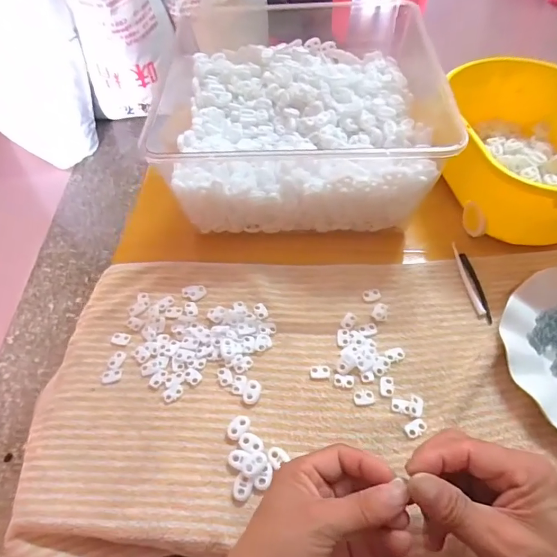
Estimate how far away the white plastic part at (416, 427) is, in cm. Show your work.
Endpoints: (406, 434), (425, 423)
Real span ≈ 2.0 cm
Apparent span = √((425 − 406)² + (434 − 423)²) = 22 px
Focal length ≈ 420 px
Depth = focal length × real span ÷ apparent span = 420 × 2.0 ÷ 22 = 38.2 cm
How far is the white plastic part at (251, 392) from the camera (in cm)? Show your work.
Endpoints: (251, 379), (251, 405)
Real span ≈ 2.4 cm
Apparent span = 405 − 379 = 26 px
Depth = focal length × real span ÷ apparent span = 420 × 2.4 ÷ 26 = 38.8 cm
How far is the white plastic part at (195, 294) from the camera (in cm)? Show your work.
Endpoints: (181, 292), (207, 292)
Real span ≈ 2.8 cm
Apparent span = 207 − 181 = 26 px
Depth = focal length × real span ÷ apparent span = 420 × 2.8 ÷ 26 = 45.2 cm
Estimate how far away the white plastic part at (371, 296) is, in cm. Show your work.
Endpoints: (362, 295), (381, 295)
Real span ≈ 2.0 cm
Apparent span = 381 − 362 = 19 px
Depth = focal length × real span ÷ apparent span = 420 × 2.0 ÷ 19 = 44.2 cm
